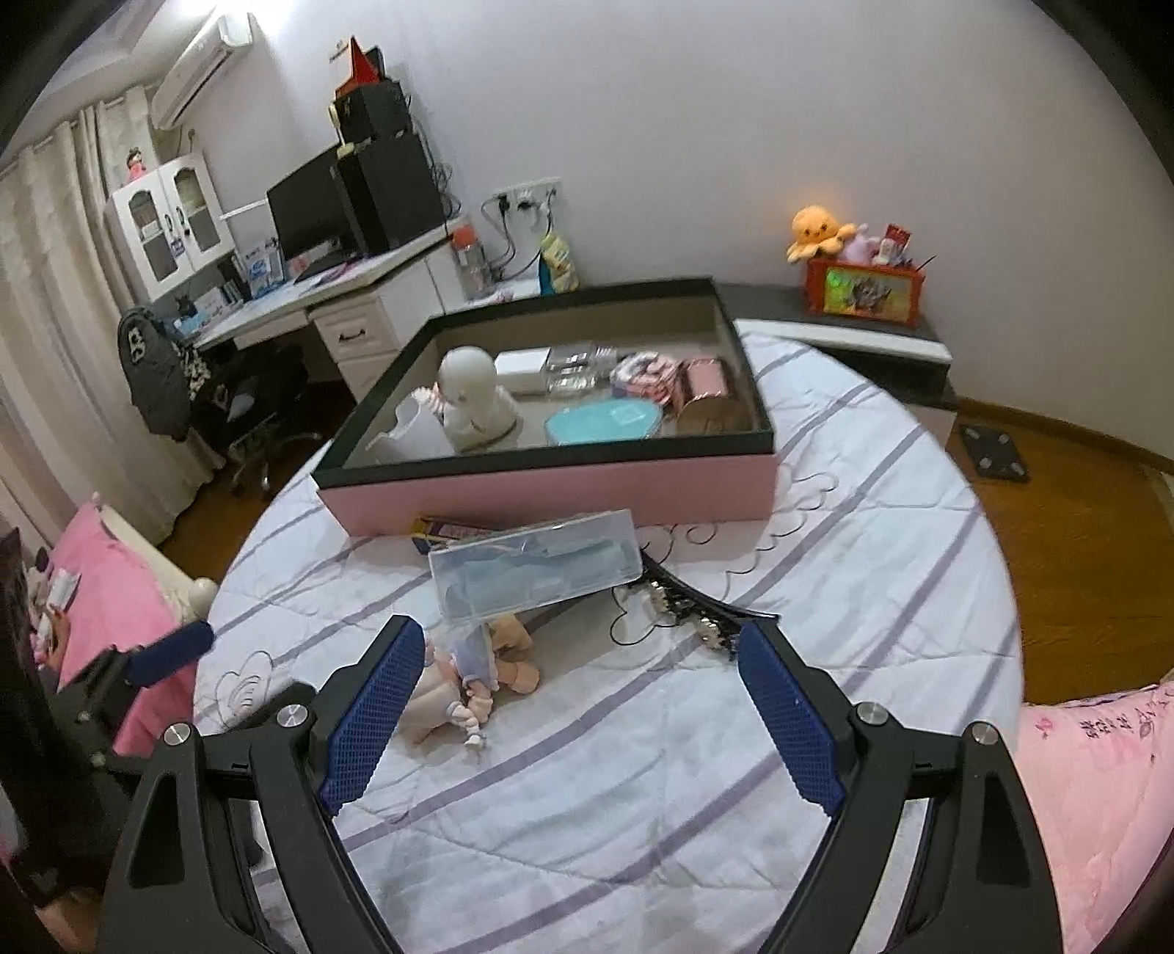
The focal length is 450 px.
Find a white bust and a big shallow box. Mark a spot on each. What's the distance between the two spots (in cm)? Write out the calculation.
White bust: at (478, 412), depth ≈ 31.0 cm
Big shallow box: at (670, 478), depth ≈ 22.5 cm
Difference in the image plane ≈ 12.7 cm
Depth difference = 31.0 - 22.5 = 8.5 cm
Distance = sqrt(difference in the image plane^2 + depth difference^2) = sqrt(12.7^2 + 8.5^2) = 15.3 cm
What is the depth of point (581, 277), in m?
1.393
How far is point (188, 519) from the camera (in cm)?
177.2
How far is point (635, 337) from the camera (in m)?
0.399
